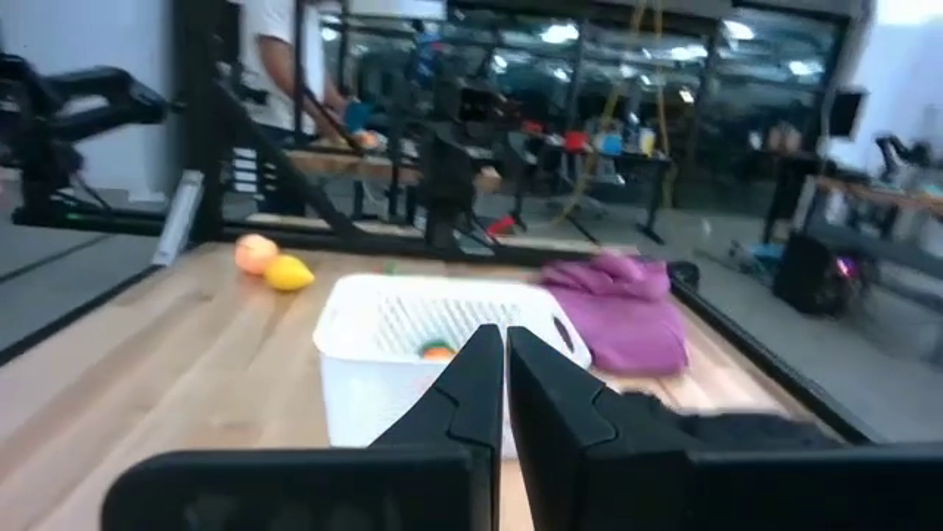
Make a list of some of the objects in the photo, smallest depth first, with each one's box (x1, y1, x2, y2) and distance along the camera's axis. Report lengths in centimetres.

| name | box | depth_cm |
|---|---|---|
| white plastic basket | [314, 274, 591, 447] | 45.3 |
| yellow lemon | [264, 255, 315, 292] | 58.6 |
| purple cloth | [539, 254, 688, 376] | 61.6 |
| orange peach | [234, 235, 278, 276] | 61.9 |
| black monitor | [828, 91, 866, 139] | 348.5 |

